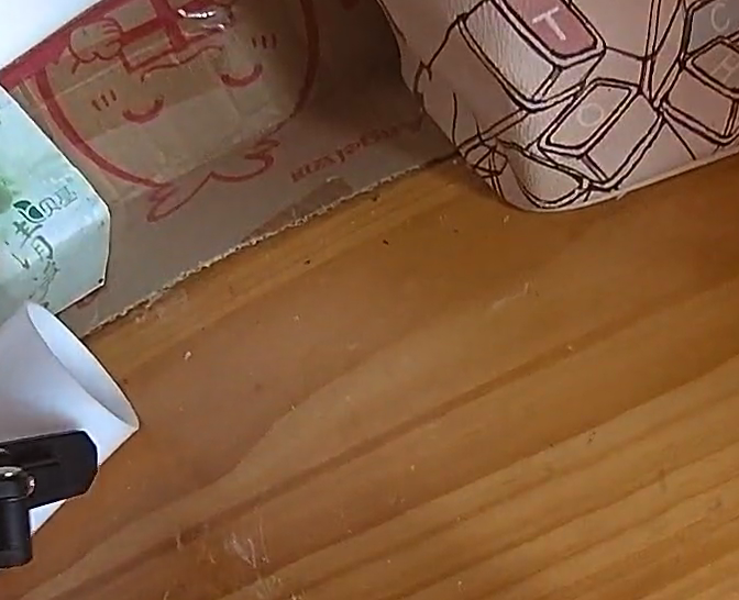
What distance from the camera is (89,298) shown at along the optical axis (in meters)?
0.29

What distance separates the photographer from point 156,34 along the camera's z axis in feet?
0.94

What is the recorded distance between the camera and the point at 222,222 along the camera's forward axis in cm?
28.9

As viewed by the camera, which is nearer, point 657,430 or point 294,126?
point 657,430

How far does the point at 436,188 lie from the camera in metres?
0.26

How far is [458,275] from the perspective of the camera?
22.6cm

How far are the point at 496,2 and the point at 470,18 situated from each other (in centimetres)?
1.0

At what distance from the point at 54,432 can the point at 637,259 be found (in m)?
0.19

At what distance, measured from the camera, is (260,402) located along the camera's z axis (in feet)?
0.72

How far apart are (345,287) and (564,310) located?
78 millimetres

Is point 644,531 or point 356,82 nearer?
point 644,531

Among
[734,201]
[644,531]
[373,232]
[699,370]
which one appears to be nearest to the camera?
[644,531]

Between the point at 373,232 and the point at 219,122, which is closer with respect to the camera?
the point at 373,232

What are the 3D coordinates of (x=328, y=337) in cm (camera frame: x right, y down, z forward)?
(-1.4, 1.3, 22.8)

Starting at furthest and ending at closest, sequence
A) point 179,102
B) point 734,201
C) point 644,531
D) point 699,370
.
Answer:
point 179,102 > point 734,201 > point 699,370 > point 644,531

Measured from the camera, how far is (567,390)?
0.601ft

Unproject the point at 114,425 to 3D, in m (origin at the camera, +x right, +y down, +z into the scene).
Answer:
(-0.082, 0.037, 0.204)

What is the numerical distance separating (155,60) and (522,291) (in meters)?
0.20

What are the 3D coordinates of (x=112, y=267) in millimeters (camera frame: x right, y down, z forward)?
(-119, -19, 303)

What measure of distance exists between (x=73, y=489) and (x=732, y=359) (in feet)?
0.63

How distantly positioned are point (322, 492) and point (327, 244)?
104 mm

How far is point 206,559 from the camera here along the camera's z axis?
0.19m

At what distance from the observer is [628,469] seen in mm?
162
